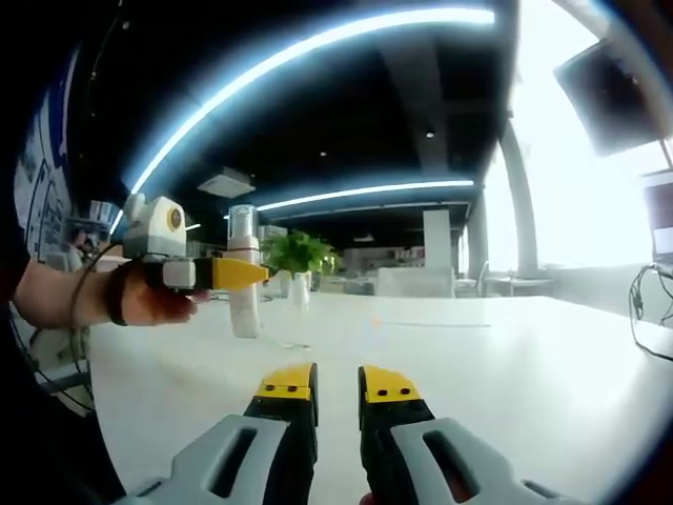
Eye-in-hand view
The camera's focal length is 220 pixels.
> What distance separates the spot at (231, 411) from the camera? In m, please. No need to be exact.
0.14 metres
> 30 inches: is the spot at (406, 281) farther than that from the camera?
yes
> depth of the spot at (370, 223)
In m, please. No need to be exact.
5.30 metres
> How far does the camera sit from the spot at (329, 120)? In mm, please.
2347 millimetres
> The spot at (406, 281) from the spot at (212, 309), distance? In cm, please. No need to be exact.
99 centimetres
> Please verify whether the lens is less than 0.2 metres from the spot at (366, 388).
yes
